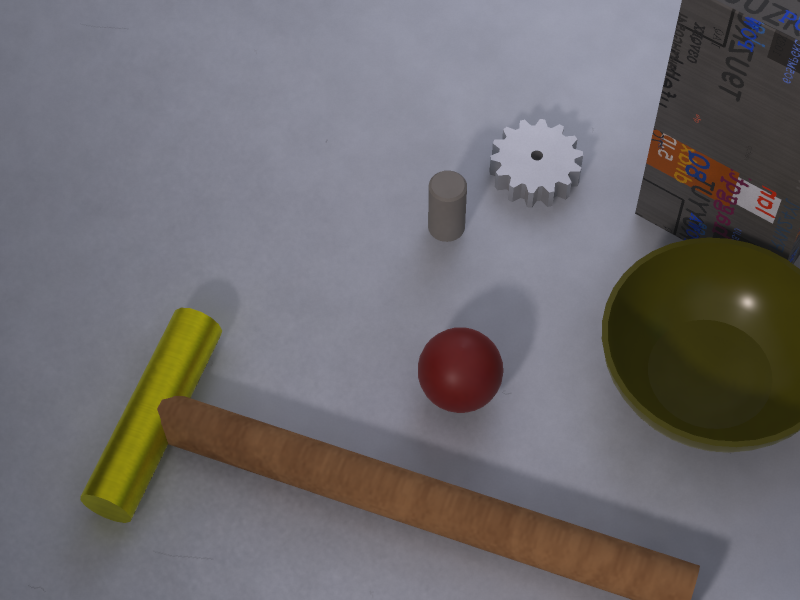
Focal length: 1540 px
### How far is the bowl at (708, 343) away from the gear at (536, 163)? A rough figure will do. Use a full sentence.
Measured in 3D, the distance from the bowl at (708, 343) to the gear at (536, 163) is 14 centimeters.

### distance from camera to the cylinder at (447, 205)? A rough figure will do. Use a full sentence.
From where the picture was taken, the cylinder at (447, 205) is about 80 centimeters away.

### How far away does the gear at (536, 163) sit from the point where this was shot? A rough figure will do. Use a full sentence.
Seen from the camera, the gear at (536, 163) lies at a depth of 84 centimeters.

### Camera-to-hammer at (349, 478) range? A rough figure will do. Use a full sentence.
By my estimate, the hammer at (349, 478) is 73 centimeters from the camera.

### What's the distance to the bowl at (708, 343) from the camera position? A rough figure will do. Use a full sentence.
The photo places the bowl at (708, 343) at a depth of 79 centimeters.

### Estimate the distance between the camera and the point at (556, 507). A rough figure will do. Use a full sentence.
The photo places the point at (556, 507) at a depth of 75 centimeters.

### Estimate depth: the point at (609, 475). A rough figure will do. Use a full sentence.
The distance between the camera and the point at (609, 475) comes out to 76 centimeters.

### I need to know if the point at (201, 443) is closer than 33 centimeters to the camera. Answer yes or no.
No

